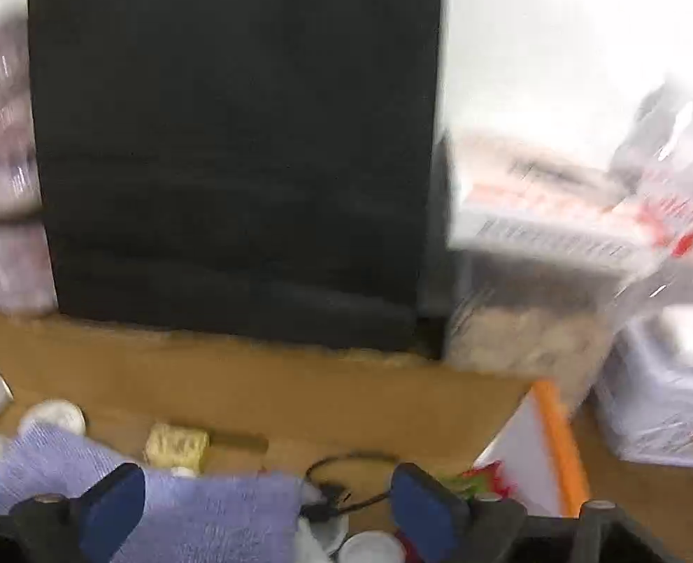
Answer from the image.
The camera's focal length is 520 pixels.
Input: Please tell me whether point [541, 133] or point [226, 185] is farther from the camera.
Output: point [541, 133]
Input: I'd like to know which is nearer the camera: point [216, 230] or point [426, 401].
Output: point [426, 401]
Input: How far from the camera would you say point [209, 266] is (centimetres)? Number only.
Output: 30.8
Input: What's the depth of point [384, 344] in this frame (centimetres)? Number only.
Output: 30.4
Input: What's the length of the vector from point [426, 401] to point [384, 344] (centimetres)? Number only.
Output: 6.8
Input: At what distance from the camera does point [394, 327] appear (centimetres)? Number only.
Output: 29.9
